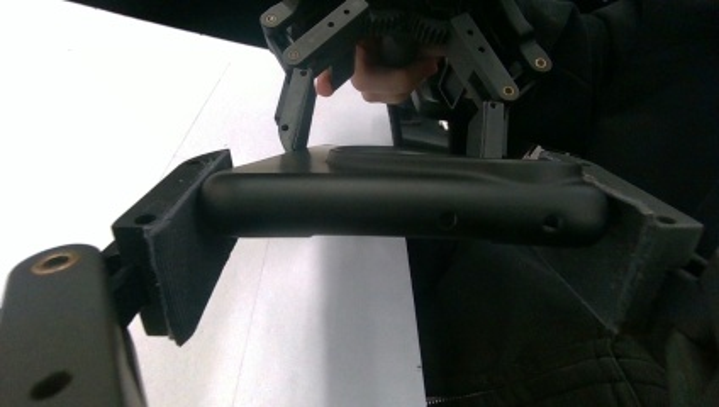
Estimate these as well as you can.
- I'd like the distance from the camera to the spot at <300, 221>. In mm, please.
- 79 mm.
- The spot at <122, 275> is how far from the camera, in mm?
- 68 mm.
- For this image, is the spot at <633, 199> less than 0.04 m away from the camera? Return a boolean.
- False
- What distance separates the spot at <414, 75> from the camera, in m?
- 0.229 m.
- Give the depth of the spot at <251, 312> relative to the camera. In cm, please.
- 23.0 cm.
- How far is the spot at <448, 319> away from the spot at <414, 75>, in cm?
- 17.0 cm.
